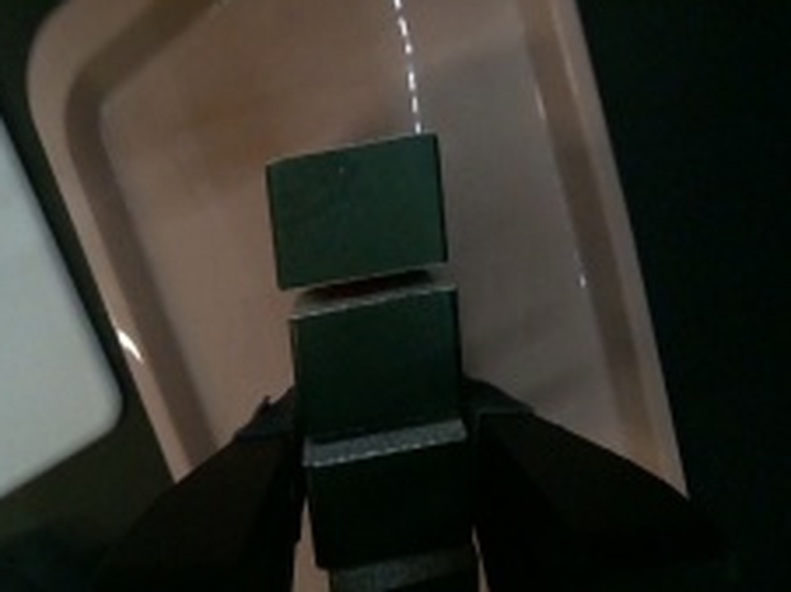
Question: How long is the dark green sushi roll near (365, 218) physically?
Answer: 31 mm

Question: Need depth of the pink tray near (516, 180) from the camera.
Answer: 177 mm

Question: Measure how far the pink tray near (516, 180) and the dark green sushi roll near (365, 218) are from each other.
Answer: 94 mm

